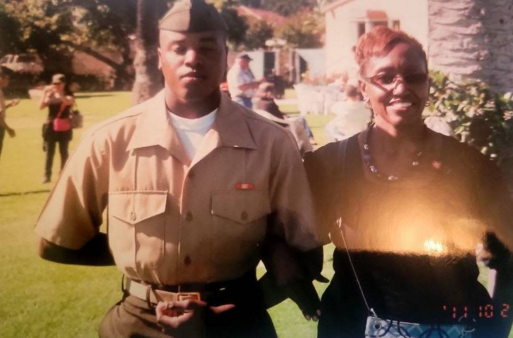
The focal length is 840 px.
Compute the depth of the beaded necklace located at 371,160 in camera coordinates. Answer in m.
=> About 1.91 m
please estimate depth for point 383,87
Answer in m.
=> About 1.89 m
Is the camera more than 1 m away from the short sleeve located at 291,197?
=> Yes
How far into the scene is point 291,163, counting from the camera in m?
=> About 1.88 m
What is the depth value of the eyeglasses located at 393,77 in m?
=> About 1.88 m
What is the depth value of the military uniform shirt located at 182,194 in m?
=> About 1.83 m
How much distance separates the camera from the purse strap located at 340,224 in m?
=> About 1.96 m
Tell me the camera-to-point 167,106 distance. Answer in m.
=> About 1.85 m
